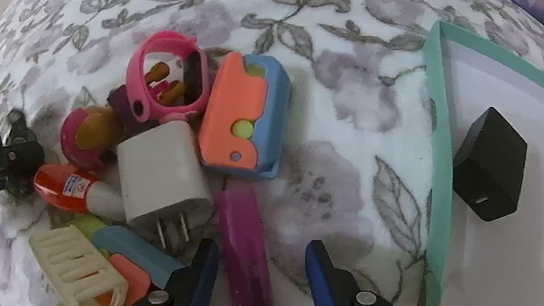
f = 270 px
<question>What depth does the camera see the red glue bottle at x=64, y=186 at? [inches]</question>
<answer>5.1 inches</answer>
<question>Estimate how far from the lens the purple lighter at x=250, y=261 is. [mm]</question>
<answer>117 millimeters</answer>
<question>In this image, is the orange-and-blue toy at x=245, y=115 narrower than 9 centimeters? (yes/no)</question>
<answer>Yes</answer>
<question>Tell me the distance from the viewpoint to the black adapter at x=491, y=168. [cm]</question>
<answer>9.8 centimeters</answer>
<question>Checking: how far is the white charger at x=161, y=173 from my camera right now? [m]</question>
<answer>0.119 meters</answer>
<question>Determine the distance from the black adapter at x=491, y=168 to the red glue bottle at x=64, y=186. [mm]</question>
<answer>229 millimeters</answer>
